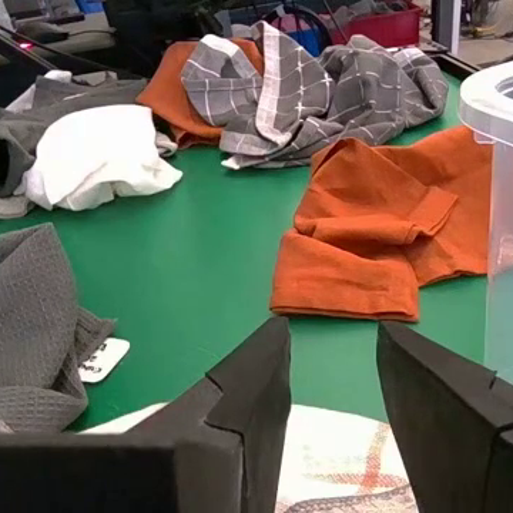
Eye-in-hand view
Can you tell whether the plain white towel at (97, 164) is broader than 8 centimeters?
Yes.
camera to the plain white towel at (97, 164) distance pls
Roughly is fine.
Roughly 44 centimeters.
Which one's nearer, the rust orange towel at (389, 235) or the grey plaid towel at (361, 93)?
The rust orange towel.
